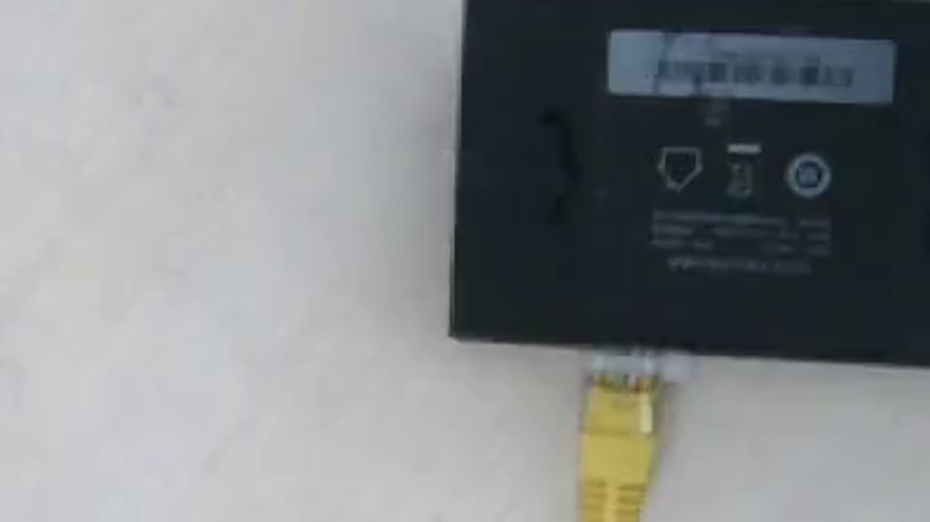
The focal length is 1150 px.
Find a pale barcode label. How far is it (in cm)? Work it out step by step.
Pixel: (652, 64)
Opposite edges: (610, 62), (894, 73)
Span in pixels = sqrt((894 - 610)^2 + (73 - 62)^2) = 284 px
Real span ≈ 3.8 cm
Depth = focal length * real span / span in pixels = 1150 * 3.8 / 284 = 15.4 cm
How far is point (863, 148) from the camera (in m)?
0.16
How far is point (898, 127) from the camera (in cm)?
15.8
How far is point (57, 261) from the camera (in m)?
0.19
